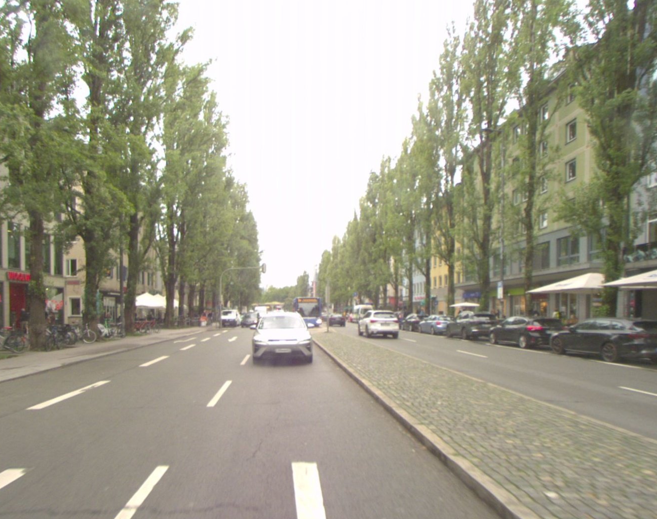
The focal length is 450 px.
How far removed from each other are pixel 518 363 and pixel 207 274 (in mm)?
41610

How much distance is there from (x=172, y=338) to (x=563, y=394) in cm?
2392

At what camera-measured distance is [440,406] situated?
22.9ft

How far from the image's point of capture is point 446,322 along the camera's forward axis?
3126cm

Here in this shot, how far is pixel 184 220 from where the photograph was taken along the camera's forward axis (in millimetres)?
42098

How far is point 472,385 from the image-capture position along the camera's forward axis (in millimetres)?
9012

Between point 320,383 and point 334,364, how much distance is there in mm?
3150

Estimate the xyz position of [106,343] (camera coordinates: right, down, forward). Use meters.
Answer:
(-12.04, 4.46, 22.91)

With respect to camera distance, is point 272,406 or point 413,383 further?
point 413,383

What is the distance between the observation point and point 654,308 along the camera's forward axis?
29.7 metres

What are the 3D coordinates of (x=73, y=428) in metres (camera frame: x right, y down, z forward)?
(-3.81, 2.49, 6.10)

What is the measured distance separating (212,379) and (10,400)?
4308 millimetres

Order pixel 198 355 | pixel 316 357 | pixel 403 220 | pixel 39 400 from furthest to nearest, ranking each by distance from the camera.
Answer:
pixel 403 220
pixel 198 355
pixel 316 357
pixel 39 400

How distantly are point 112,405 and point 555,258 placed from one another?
37093mm

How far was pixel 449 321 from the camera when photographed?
31298mm

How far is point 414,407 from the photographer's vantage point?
275 inches

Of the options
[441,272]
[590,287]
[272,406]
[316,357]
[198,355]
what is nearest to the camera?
[272,406]

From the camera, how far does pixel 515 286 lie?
43.8 meters

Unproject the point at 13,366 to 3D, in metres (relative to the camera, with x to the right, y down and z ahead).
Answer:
(-9.81, 3.29, 12.81)

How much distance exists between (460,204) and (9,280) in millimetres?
31962

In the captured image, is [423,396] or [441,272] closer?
[423,396]

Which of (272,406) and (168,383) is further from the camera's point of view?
(168,383)

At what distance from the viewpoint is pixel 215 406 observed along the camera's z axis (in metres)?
7.60
